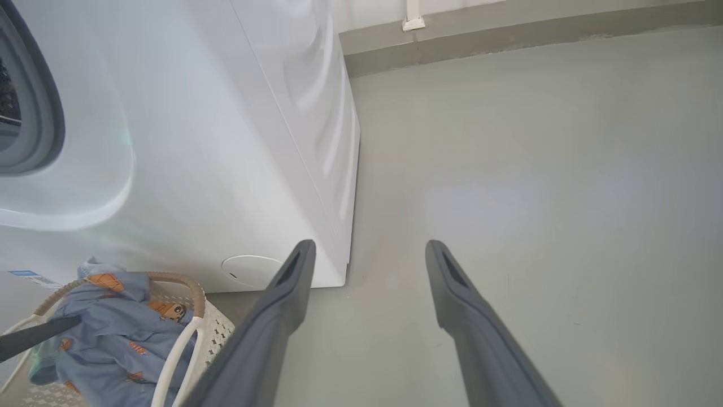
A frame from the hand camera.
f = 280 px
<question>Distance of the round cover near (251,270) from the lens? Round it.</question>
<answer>approximately 38 centimeters</answer>
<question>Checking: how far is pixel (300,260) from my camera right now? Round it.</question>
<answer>approximately 9 centimeters</answer>
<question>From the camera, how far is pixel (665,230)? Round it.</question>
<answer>approximately 38 centimeters</answer>
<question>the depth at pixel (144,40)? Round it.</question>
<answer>approximately 16 centimeters</answer>
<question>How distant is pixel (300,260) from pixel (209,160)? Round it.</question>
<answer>approximately 18 centimeters</answer>
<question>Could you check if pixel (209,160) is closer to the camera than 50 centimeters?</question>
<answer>yes</answer>
